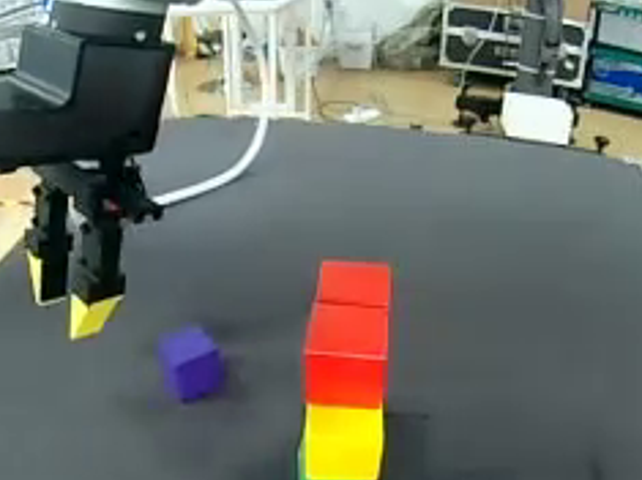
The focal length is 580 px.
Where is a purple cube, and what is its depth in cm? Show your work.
Position in the image: (189, 366)
Endpoints: (179, 331), (204, 398)
Size in the image = √((204 - 179)² + (398 - 331)²) = 72 px
Real size ≈ 4.4 cm
Distance = focal length × real size / size in the image = 580 × 4.4 / 72 = 35.4 cm
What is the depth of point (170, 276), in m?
0.449
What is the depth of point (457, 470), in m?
0.312
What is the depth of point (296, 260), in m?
0.472
